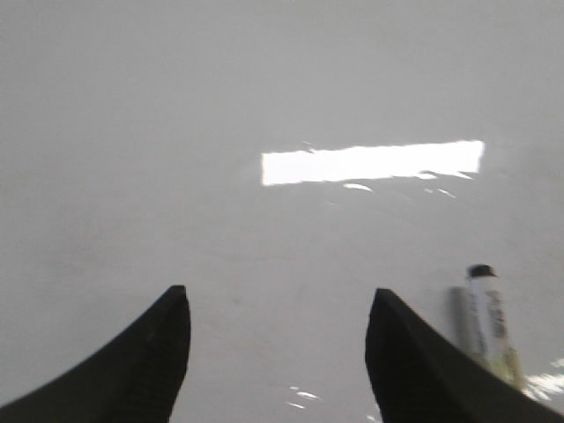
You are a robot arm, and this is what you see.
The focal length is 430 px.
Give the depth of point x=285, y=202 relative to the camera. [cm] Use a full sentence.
The z-distance from the camera to point x=285, y=202 is 27.4 centimeters.

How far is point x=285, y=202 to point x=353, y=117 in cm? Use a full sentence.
The distance from point x=285, y=202 to point x=353, y=117 is 7.9 centimeters.

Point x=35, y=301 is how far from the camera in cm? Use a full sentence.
The distance between the lens and point x=35, y=301 is 23.9 centimeters.

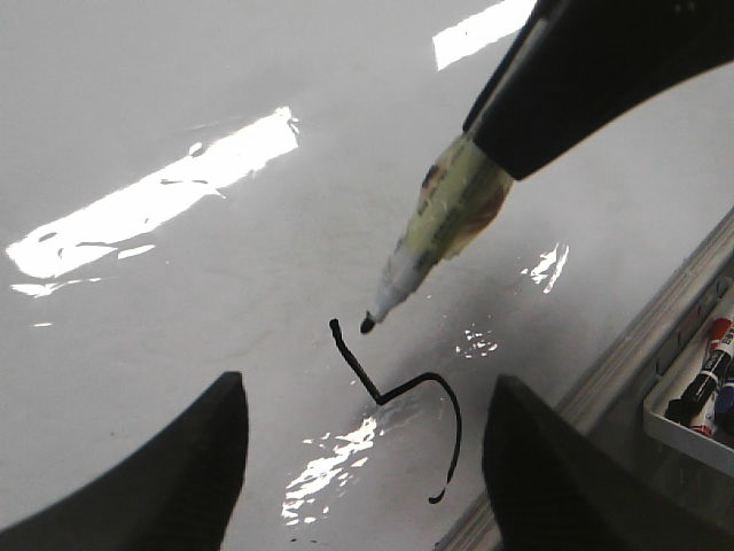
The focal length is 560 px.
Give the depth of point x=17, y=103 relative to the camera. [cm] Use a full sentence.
The z-distance from the camera to point x=17, y=103 is 24.7 centimeters.

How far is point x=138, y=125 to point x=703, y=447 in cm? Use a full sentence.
The distance from point x=138, y=125 to point x=703, y=447 is 42.5 centimeters.

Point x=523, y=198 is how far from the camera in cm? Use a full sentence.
The distance between the lens and point x=523, y=198 is 32.3 centimeters.

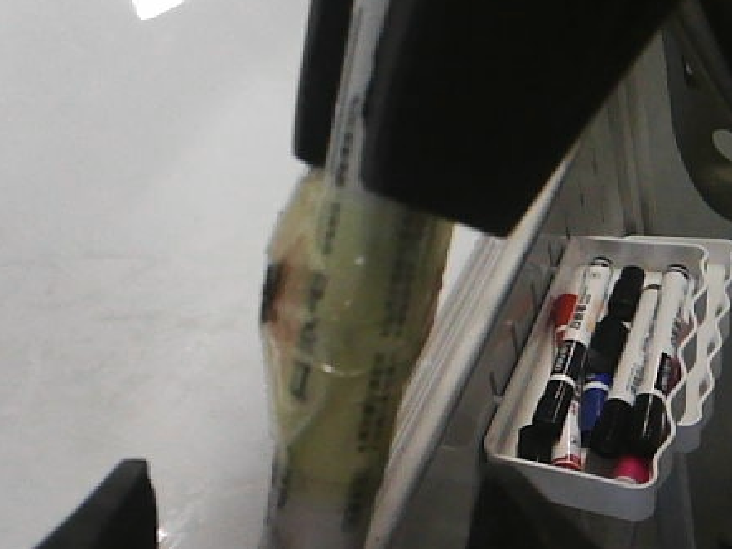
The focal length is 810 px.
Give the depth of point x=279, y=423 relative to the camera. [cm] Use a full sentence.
The z-distance from the camera to point x=279, y=423 is 11.1 centimeters.

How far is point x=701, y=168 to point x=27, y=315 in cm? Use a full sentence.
The distance from point x=701, y=168 to point x=27, y=315 is 76.9 centimeters.

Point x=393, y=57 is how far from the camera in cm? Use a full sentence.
The distance between the lens and point x=393, y=57 is 9.0 centimeters.

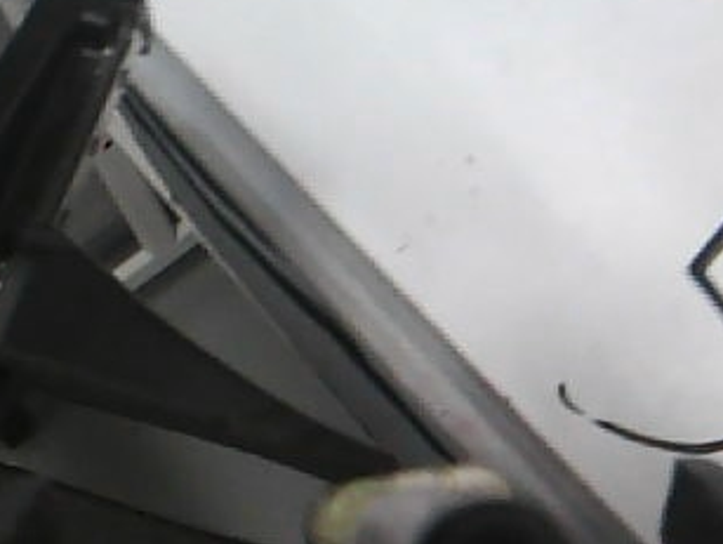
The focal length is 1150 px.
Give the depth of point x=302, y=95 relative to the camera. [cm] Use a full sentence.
The z-distance from the camera to point x=302, y=95 is 32.4 centimeters.

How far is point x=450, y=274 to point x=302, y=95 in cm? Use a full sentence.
The distance from point x=450, y=274 to point x=302, y=95 is 7.0 centimeters.

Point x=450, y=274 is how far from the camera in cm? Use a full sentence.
The distance between the lens and point x=450, y=274 is 29.5 centimeters.

